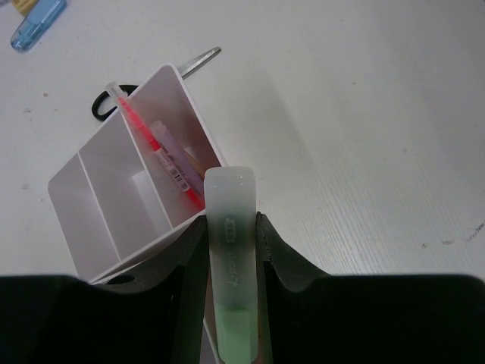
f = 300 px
- If a fog effect that thickens with distance were added to this image, which of the green marker at x=229, y=186 or the blue marker at x=46, y=10 would stay more clearly visible?
- the green marker
- If a cloth is pulled across the picture starting from the right edge, which gets covered first: the blue marker at x=46, y=10 or the green marker at x=229, y=186?
- the green marker
- Sweeping your eyes across the image from left to right, which do you reach first, the green marker at x=229, y=186 or the blue marker at x=46, y=10?
- the blue marker
- Someone ordered these by distance from the lens, farthest first: the green marker at x=229, y=186, then the blue marker at x=46, y=10. Is that correct or wrong?
- wrong
